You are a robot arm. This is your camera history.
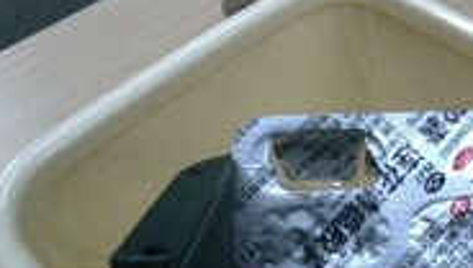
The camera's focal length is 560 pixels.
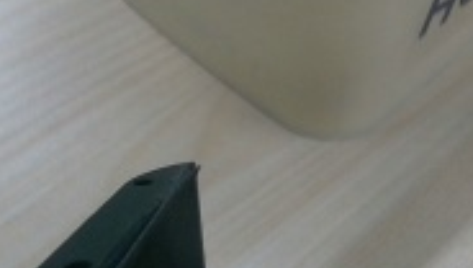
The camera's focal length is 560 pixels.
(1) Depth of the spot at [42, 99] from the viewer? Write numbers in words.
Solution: Nine inches
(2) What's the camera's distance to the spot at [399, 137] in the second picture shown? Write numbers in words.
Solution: Eight inches
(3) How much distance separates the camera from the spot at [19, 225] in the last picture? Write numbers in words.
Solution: Seven inches
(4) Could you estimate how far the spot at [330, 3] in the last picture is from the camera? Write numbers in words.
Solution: Six inches
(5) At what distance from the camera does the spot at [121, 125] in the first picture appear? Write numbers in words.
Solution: Seven inches
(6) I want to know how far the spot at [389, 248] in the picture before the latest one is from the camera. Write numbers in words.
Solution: Four inches
